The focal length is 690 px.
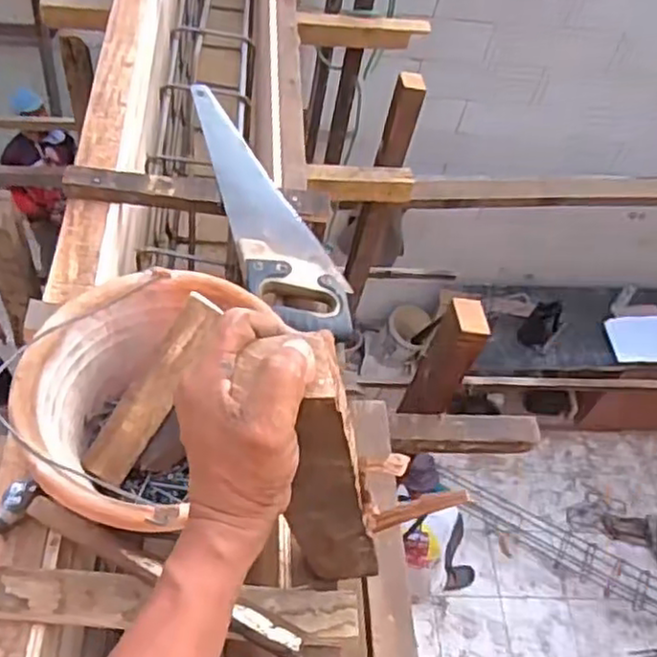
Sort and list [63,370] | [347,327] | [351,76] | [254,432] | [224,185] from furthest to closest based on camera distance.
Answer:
1. [351,76]
2. [224,185]
3. [347,327]
4. [63,370]
5. [254,432]

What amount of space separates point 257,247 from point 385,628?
562 mm

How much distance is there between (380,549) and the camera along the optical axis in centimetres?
101.6

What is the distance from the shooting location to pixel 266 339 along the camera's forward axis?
0.39 m

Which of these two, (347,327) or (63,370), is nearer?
(63,370)

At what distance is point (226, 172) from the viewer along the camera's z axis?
0.91 meters

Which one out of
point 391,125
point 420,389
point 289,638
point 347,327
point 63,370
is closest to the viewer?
point 289,638

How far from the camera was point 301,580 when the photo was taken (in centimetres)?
64.2

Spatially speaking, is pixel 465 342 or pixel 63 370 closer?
pixel 63 370

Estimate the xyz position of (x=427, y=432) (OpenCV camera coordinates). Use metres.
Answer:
(0.173, 0.183, 1.233)

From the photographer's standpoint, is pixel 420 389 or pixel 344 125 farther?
pixel 344 125

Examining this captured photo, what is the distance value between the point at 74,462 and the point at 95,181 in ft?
1.26

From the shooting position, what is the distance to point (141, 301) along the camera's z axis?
0.67 meters

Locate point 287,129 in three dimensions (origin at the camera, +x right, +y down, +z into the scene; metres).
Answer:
(-0.061, -0.297, 1.038)

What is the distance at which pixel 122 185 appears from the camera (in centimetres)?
86.4

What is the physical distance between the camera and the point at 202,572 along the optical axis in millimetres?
356

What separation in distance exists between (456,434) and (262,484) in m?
0.90

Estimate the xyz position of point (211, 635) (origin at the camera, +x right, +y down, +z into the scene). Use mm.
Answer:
(-60, 158, 351)

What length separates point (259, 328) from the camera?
15.46 inches

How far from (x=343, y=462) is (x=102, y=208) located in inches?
22.40

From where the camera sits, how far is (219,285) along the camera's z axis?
2.218 ft

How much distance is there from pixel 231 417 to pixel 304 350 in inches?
2.09

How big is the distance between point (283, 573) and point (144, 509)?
178 millimetres
